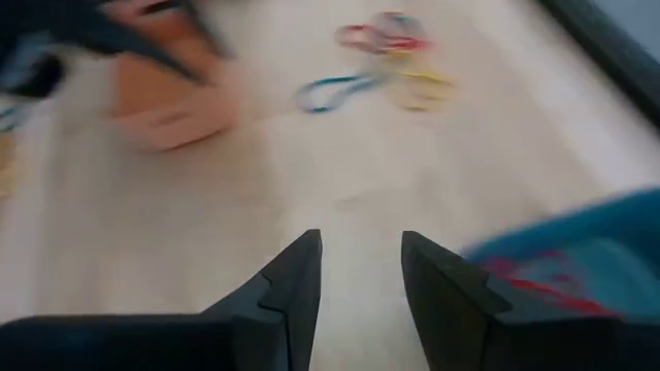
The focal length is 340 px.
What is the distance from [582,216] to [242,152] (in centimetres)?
24.5

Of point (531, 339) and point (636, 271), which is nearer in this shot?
point (531, 339)

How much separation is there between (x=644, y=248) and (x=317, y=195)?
0.721 ft

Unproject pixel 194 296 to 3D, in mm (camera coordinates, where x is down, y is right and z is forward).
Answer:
(77, -98, 238)

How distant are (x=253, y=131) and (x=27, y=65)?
0.504ft

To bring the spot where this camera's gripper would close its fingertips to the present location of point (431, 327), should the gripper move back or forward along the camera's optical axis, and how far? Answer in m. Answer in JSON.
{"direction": "back", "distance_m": 0.027}

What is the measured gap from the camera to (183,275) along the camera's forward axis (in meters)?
0.245

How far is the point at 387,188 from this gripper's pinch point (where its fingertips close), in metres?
0.158

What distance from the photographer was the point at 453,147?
0.273 m

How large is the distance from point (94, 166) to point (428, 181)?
293 millimetres

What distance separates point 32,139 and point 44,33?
219 mm

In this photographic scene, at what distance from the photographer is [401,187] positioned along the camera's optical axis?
26.1 centimetres

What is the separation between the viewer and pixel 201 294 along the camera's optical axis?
0.238 metres

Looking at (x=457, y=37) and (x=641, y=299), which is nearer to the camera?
(x=641, y=299)

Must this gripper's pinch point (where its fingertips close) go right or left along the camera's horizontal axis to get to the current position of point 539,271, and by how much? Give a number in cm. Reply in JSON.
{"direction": "right", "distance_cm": 12.6}

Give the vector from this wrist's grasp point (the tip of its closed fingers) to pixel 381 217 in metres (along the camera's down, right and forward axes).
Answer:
(0.003, 0.027, 0.142)

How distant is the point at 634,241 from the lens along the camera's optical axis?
0.699ft

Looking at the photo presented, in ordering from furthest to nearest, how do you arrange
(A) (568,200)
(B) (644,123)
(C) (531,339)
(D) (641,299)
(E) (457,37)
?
(E) (457,37)
(B) (644,123)
(A) (568,200)
(D) (641,299)
(C) (531,339)

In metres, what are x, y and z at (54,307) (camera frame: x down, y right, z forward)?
(0.088, -0.204, 0.244)

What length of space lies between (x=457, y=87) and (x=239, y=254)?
23.6cm

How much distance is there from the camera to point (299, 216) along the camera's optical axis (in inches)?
10.16

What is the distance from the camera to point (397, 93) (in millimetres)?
304

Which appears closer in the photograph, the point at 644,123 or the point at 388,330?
the point at 388,330

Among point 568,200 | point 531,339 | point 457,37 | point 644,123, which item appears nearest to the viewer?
point 531,339

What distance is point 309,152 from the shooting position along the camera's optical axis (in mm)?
284

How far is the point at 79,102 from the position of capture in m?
0.338

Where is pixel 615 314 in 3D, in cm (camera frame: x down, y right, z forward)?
(8.0, 18.0, 21.0)
